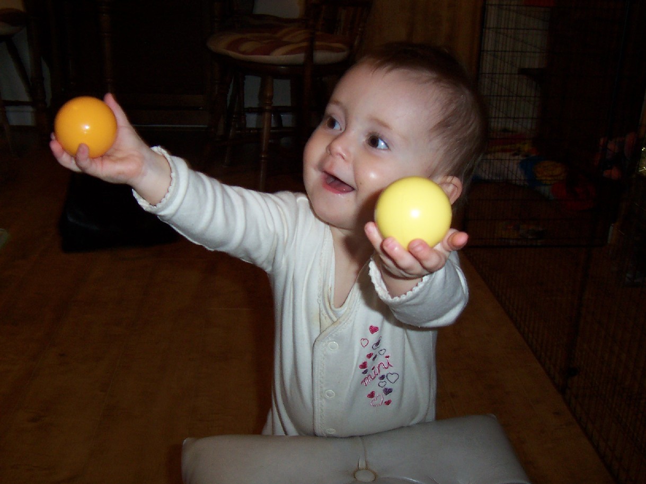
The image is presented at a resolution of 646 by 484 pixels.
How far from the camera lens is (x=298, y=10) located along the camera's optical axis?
10.4 ft

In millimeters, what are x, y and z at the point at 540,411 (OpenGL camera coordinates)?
(513, -400, -1458)

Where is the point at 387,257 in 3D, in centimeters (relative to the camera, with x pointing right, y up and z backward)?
(7, -2, -63)

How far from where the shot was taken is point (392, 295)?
70 cm

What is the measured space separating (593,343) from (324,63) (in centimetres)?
130

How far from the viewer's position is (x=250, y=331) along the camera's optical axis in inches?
66.9

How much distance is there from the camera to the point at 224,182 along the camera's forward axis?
109 inches

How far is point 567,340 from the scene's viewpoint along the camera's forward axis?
5.48ft

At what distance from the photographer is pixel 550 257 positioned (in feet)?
7.29

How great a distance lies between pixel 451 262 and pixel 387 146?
174 mm

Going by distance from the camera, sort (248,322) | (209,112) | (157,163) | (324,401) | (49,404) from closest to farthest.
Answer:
(157,163)
(324,401)
(49,404)
(248,322)
(209,112)

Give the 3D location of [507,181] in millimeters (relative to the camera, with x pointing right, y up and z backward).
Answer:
(870, 283, -2902)

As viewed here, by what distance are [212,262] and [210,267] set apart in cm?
3

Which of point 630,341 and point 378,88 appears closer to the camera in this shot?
point 378,88

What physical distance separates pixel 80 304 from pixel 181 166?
119cm

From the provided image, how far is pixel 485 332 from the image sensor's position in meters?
1.74

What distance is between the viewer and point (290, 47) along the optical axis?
2.20 meters

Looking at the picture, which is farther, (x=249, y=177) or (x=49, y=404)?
(x=249, y=177)

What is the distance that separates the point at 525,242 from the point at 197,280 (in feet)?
3.97

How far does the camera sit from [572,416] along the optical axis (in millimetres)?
1446

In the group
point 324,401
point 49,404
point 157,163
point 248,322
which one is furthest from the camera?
point 248,322

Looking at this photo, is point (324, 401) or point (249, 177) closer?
point (324, 401)

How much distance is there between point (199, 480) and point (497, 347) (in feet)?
3.65
